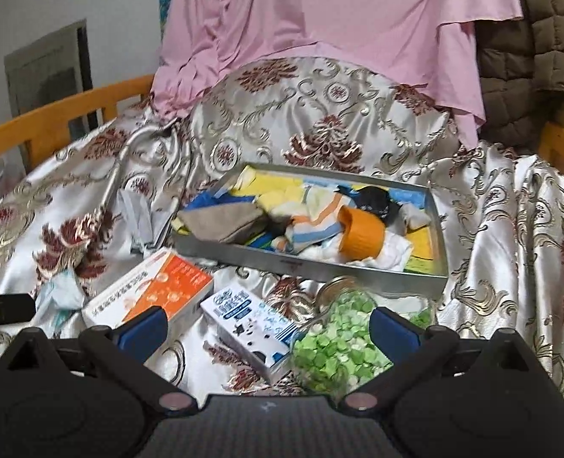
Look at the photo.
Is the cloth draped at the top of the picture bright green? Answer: No, it's pink.
how far between the cloth-filled metal tray @ column 308, row 265 and the spot at pixel column 214, row 147
I need it in inches. Answer: Approx. 14.9in.
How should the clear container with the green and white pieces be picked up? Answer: Gently, keeping it upright to avoid spills.
Between the cloth-filled metal tray @ column 308, row 265 and the spot at pixel column 220, row 349, which is nearer the lens? Answer: The spot at pixel column 220, row 349.
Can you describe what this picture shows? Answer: A black gripper faces a patterned silvery cloth holding a grey tray of fabrics and other items, two boxes and a clear container of green and white pieces.
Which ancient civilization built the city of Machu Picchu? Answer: The Inca built Machu Picchu in the 15th century.
